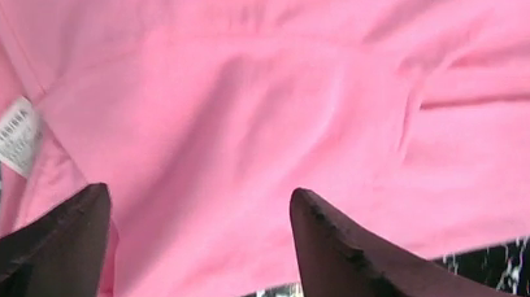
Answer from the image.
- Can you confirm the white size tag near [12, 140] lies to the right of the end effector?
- No.
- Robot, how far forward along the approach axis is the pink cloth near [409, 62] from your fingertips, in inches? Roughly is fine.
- The pink cloth near [409, 62] is 5in ahead.
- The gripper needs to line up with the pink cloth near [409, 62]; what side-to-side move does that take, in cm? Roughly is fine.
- It comes to 11cm to the right.
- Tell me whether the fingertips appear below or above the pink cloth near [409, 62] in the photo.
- The fingertips appear below the pink cloth near [409, 62] in the photo.
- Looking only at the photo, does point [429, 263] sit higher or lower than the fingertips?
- In the photo, point [429, 263] appears lower than the fingertips.
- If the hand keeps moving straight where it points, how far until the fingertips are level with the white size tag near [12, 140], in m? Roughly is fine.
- Roughly 0.06m ahead of the tips.
